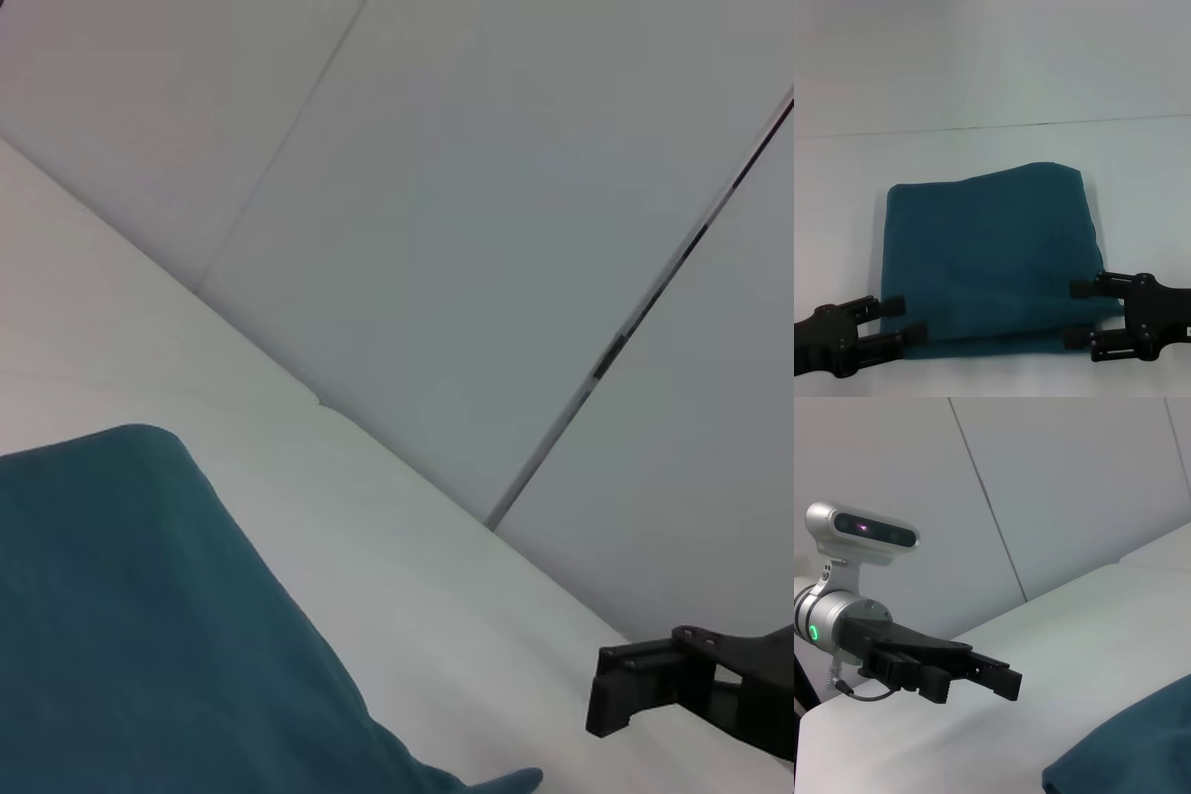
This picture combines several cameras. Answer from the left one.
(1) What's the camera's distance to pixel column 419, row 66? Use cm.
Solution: I'd estimate 92 cm.
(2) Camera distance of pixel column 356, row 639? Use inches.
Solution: Maybe 21 in.
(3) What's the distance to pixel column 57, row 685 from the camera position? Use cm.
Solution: Around 34 cm.
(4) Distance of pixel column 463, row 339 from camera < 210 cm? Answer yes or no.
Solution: yes
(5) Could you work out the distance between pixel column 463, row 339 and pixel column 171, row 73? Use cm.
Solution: I'd say 42 cm.
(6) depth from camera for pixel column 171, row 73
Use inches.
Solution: The depth is 40 in.
